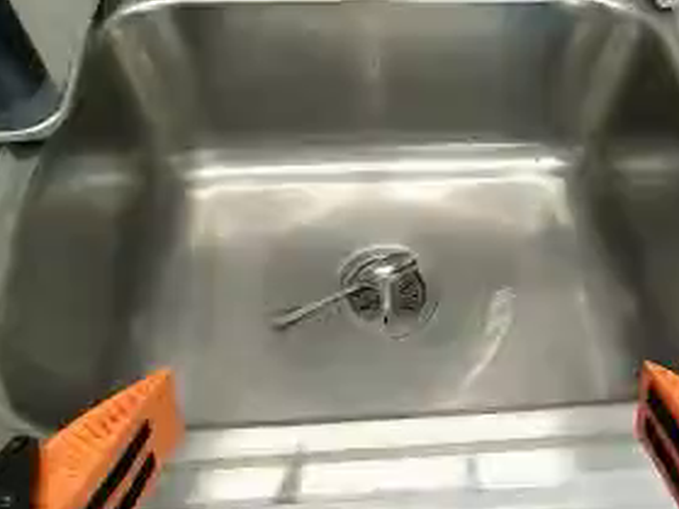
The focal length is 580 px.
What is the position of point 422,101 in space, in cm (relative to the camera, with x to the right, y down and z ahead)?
(9.5, -17.3, 65.1)

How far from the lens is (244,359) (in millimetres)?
601

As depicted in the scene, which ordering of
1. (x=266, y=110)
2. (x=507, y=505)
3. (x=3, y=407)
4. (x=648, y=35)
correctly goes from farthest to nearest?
(x=266, y=110) > (x=648, y=35) > (x=3, y=407) > (x=507, y=505)

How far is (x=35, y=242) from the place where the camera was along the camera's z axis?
45.3 centimetres

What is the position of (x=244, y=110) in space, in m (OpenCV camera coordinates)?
(-0.104, -0.160, 0.664)

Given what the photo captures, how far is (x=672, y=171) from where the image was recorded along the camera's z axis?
1.650 feet

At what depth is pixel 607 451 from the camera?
0.331 meters

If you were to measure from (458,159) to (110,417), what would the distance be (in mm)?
597

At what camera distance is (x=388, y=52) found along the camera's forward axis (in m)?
0.606

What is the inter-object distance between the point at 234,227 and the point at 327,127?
157 millimetres

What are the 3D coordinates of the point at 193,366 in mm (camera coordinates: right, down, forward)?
(-143, 111, 598)

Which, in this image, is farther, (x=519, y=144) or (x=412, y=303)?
(x=519, y=144)

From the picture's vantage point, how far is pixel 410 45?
0.598 m

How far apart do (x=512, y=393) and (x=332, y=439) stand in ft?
0.923

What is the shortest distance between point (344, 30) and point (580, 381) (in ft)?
1.393

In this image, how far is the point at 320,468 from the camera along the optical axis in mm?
338

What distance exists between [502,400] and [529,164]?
29.5cm

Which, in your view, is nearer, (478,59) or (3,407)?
(3,407)

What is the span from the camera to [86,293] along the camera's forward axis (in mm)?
514

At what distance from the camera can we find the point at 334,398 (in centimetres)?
57.4

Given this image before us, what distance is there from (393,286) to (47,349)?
1.088ft

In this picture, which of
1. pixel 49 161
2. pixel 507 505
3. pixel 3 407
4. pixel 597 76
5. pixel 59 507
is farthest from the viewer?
pixel 597 76
